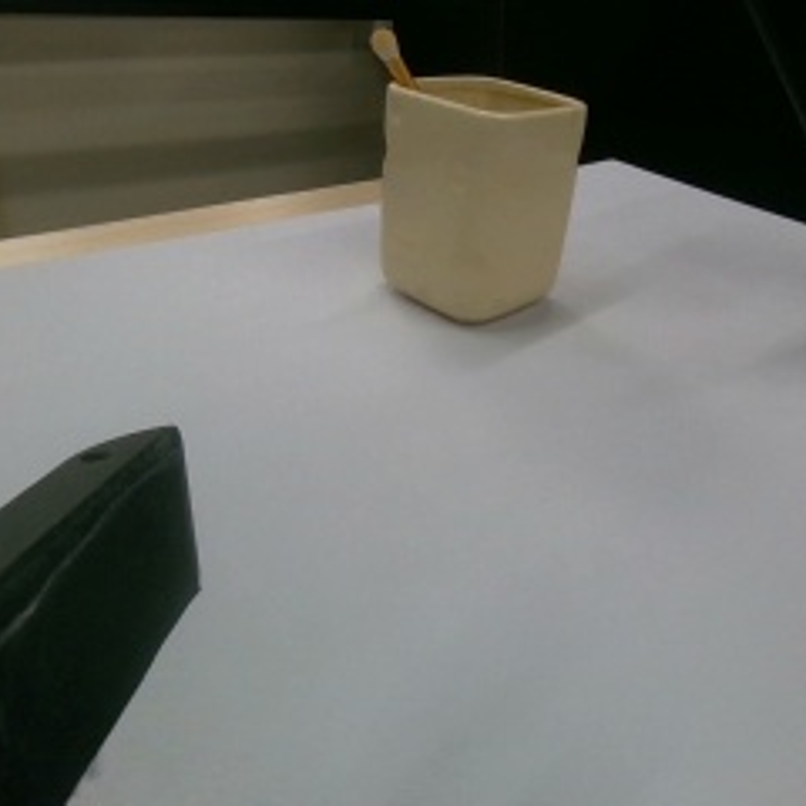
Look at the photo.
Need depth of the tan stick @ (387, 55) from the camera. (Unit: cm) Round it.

It's 35 centimeters away.

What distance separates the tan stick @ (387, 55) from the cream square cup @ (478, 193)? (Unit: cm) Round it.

I'd say 8 centimeters.

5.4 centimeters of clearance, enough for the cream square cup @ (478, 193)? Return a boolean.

false

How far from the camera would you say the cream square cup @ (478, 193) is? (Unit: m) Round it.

That's 0.34 meters.

